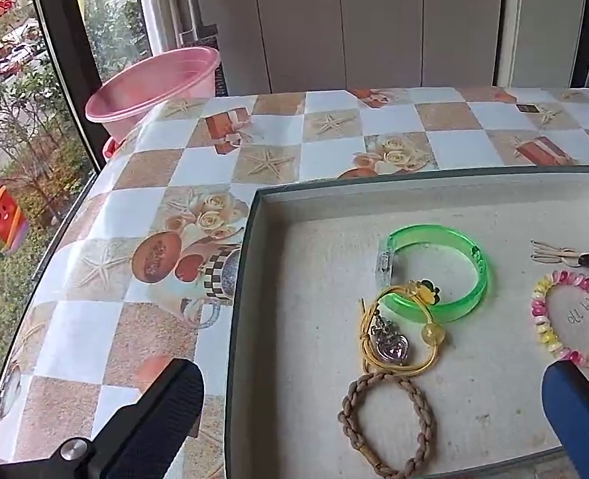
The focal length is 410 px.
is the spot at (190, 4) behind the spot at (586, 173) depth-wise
Yep

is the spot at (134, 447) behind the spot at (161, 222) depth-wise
Nope

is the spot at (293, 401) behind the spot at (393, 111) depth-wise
Nope

